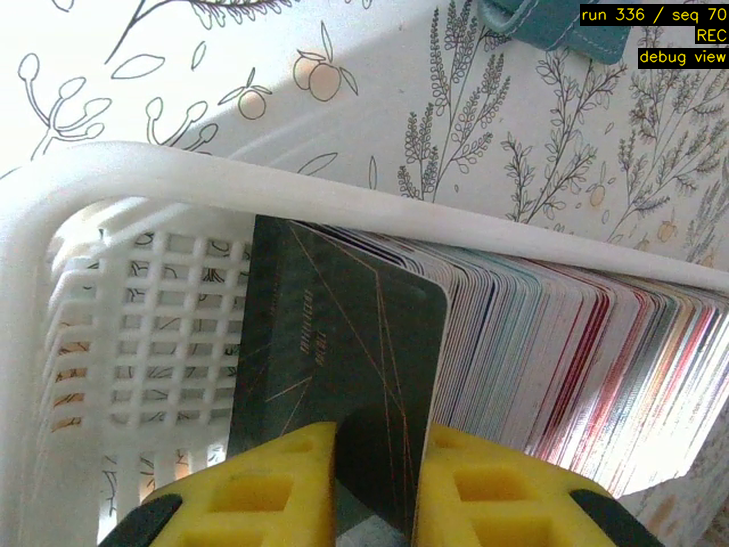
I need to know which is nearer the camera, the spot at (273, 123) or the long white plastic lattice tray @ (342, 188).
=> The long white plastic lattice tray @ (342, 188)
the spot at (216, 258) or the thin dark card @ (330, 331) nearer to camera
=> The thin dark card @ (330, 331)
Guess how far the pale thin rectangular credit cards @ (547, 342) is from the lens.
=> 10.7 cm
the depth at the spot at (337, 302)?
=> 8.7 cm
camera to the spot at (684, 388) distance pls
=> 15.7 cm
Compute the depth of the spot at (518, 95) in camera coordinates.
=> 14.9 cm
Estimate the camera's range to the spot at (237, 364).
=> 13.1 cm
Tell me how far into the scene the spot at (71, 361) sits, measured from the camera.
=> 10.9 cm
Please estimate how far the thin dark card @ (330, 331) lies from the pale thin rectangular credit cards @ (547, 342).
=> 5.4 cm
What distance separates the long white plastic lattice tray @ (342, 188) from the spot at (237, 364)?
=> 7.1 cm
